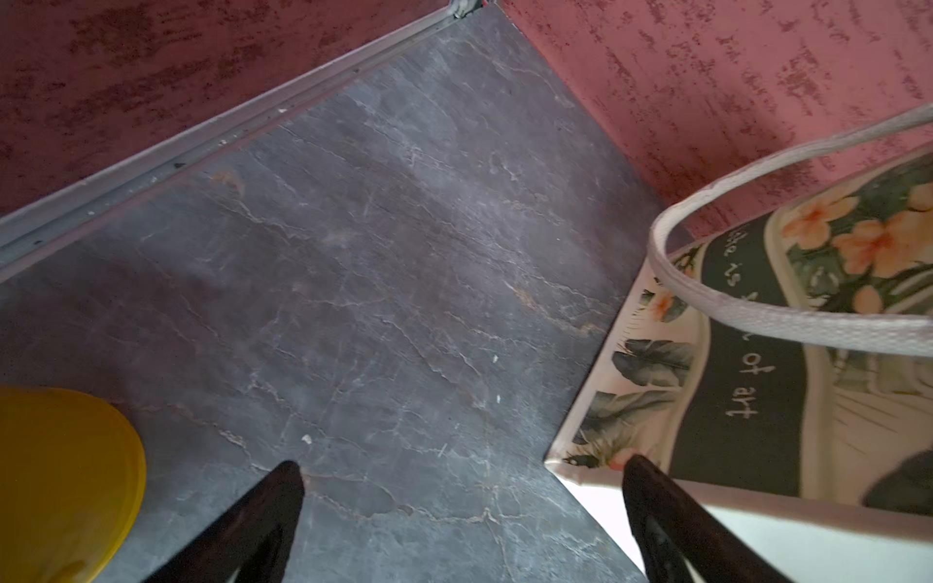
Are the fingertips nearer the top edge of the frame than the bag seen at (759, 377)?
no

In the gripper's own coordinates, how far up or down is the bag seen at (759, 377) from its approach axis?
down by 5.3 centimetres

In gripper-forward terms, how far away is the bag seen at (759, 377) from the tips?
9.9 centimetres

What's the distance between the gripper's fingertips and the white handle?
17.3 centimetres

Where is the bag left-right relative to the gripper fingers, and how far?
right by 18.8 centimetres

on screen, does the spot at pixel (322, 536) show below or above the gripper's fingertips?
below

